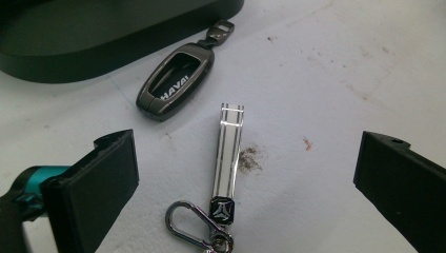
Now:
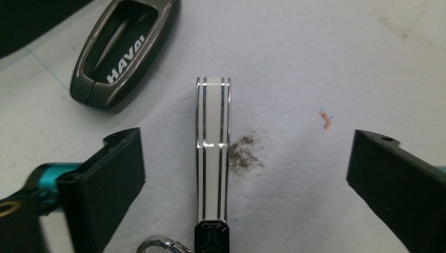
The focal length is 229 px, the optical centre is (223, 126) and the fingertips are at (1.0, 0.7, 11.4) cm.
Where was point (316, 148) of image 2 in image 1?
[300, 162]
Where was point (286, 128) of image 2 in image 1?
[279, 146]
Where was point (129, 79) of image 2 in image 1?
[177, 99]
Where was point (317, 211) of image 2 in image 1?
[298, 204]
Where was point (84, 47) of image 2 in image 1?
[150, 76]
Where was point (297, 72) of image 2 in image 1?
[288, 111]
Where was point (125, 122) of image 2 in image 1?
[167, 128]
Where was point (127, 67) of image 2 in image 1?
[176, 92]
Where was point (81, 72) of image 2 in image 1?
[146, 90]
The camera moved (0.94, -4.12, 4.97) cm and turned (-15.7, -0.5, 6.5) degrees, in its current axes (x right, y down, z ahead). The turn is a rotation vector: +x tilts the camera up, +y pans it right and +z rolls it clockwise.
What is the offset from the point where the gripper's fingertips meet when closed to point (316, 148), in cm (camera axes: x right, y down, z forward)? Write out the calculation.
In image 1: (300, 162)
Lens distortion: small
Corrected for the turn = (300, 162) rotated by (15.7, 0.5, -6.5) degrees = (302, 90)
Disparity in y = 90 − 148 = -58 px
Pixels from centre = 90 − 126 = -36 px
Depth = (focal length × move down − pixels from centre × move ahead) / disparity = (229 × (-4.12) − (-36) × 4.97) / (-58) = (-943.48 − (-178.92)) / (-58) = -764.56 / (-58) = 13.2 cm
Right of the camera = (x − centre x) × depth / focal length = (316 − 223) × 13.2 / 229 = 5.4 cm
Down from the camera = (y − centre y) × depth / focal length = (148 − 126) × 13.2 / 229 = 1.3 cm
Offset = (right, down, depth) − fingertips = (5.4, 1.3, 13.2) − (1.0, 0.7, 11.4) = (4.4, 0.6, 1.8) cm
If I closed now, would that point be between the fingertips? no
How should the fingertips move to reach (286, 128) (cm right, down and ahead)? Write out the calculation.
In image 1: (279, 146)
Lens distortion: small
Corrected for the turn = (279, 146) rotated by (15.7, 0.5, -6.5) degrees = (280, 76)
Disparity in y = 76 − 128 = -52 px
Pixels from centre = 76 − 126 = -50 px
Depth = (focal length × move down − pixels from centre × move ahead) / disparity = (229 × (-4.12) − (-50) × 4.97) / (-52) = (-943.48 − (-248.5)) / (-52) = -694.98 / (-52) = 13.4 cm
Right of the camera = (x − centre x) × depth / focal length = (286 − 223) × 13.4 / 229 = 3.7 cm
Down from the camera = (y − centre y) × depth / focal length = (128 − 126) × 13.4 / 229 = 0.1 cm
Offset = (right, down, depth) − fingertips = (3.7, 0.1, 13.4) − (1.0, 0.7, 11.4) = (2.7, -0.6, 2.0) cm
If I closed now, would that point be between the fingertips? no
